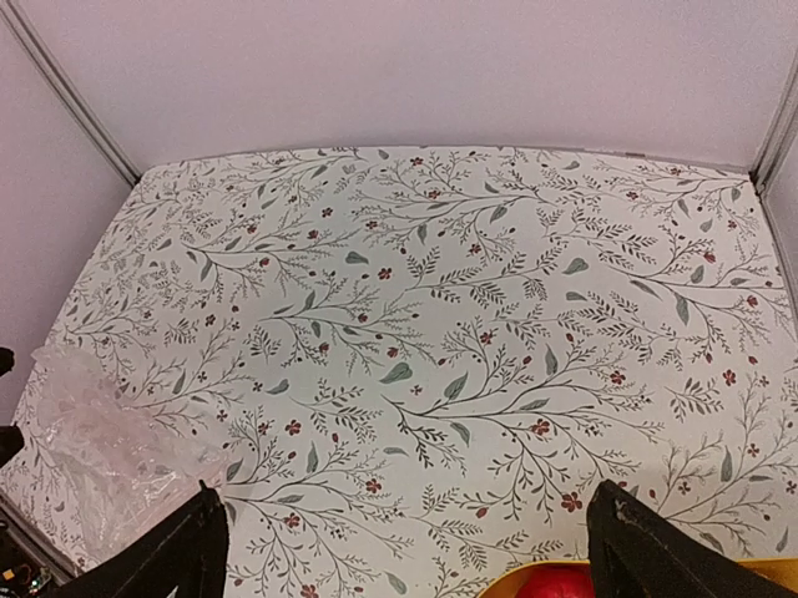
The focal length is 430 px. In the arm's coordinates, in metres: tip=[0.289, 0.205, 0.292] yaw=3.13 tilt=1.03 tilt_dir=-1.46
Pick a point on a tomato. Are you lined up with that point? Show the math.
Tomato: pixel (550, 582)
Where the gripper would land if it went straight down: (475, 530)
Gap right in the picture ≈ 0.056 m
Gap up in the picture ≈ -0.047 m
Picture right, in the arm's axes = (cos(yaw), sin(yaw)) = (cos(3.13), sin(3.13)) = (-1.000, 0.012)
Picture up, in the arm's axes = (-sin(yaw), cos(yaw)) = (-0.012, -1.000)
Move = gap right · picture right + gap up · picture up = 0.056 · (-1.000, 0.012) + (-0.047) · (-0.012, -1.000) = (-0.055, 0.048) m
Target = tip + move = (0.289, 0.205) + (-0.055, 0.048) = (0.234, 0.253) m
Length of the move = √((-0.055)² + 0.048²) = 0.073 m
Lined up (within 0.02 m)? 0.073 ≥ 0.02, so no
